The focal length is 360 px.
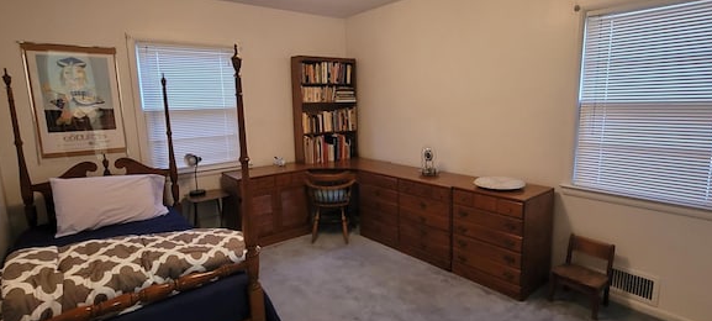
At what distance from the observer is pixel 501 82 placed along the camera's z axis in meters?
2.82

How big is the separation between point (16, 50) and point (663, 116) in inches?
173

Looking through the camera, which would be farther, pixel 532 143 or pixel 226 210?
pixel 226 210

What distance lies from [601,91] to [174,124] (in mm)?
3512

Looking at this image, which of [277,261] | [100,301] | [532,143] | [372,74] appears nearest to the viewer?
[100,301]

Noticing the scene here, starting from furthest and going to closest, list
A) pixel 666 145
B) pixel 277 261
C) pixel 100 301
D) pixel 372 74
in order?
pixel 372 74 > pixel 277 261 > pixel 666 145 > pixel 100 301

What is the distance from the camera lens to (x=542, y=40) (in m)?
2.52

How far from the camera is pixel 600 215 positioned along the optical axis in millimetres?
2379

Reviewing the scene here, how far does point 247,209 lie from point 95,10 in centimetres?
237

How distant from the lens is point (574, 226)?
2525 millimetres

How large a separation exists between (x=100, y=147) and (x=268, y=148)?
147 cm

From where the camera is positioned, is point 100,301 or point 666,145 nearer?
point 100,301

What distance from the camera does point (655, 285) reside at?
218 centimetres

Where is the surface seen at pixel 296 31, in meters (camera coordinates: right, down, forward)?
(-0.65, -1.43, 4.01)

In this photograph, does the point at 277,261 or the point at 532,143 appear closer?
the point at 532,143

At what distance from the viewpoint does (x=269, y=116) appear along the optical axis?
3941 millimetres

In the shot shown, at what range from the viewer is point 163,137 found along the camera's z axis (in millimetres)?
3401

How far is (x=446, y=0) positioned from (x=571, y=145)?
1.64 metres

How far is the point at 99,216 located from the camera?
259 cm

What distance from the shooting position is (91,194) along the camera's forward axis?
2.65 metres

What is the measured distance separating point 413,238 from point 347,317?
1.06 m

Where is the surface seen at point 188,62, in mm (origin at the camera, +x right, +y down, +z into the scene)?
(-1569, -922, 3435)

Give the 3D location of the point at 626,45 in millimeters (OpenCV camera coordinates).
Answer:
(1685, -719, 2156)
